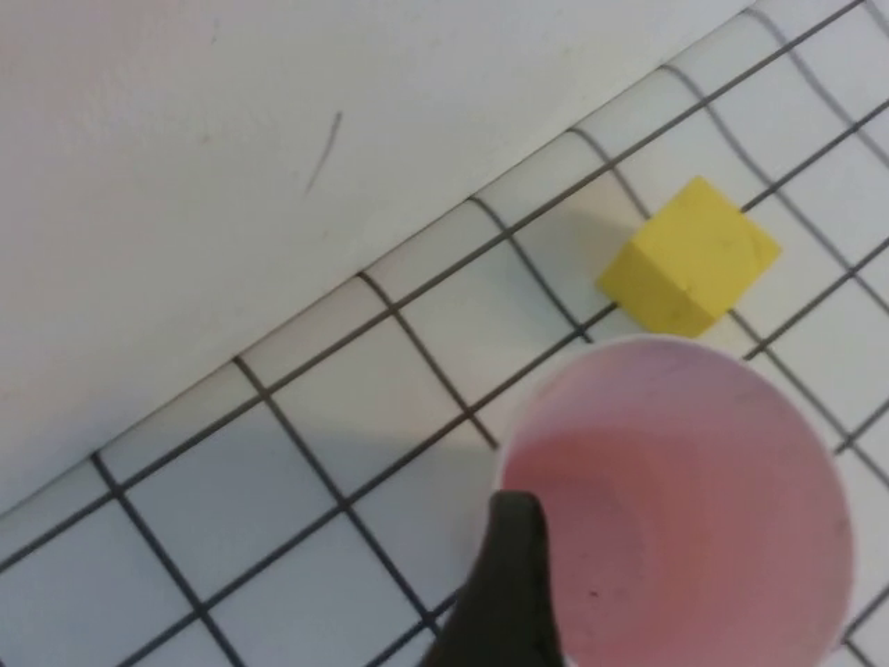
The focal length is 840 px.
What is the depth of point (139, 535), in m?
0.237
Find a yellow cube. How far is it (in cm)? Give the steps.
Pixel: (691, 256)
Edges: (637, 321), (739, 208)
Apparent size = √((739 - 637)² + (321 - 208)²) = 152 px
Actual size ≈ 4.6 cm
Depth = focal length · actual size / apparent size = 840 · 4.6 / 152 = 25.4 cm
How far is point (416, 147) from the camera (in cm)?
22.2
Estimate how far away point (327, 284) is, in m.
0.261
